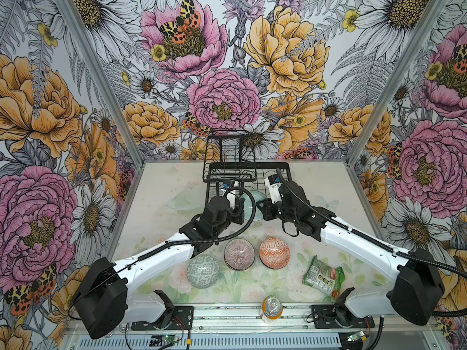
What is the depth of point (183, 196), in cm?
108.7
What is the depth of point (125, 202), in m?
1.122
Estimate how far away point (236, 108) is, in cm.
103.6
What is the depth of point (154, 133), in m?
1.141
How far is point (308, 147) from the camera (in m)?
1.220
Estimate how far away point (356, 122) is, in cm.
109.9
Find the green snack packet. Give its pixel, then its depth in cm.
(329, 280), 80.1 cm
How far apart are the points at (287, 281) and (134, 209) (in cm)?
75.0
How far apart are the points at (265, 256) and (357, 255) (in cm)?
41.0
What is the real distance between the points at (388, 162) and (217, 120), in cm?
79.9
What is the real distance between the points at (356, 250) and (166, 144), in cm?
101.7
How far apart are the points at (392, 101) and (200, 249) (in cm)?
99.9
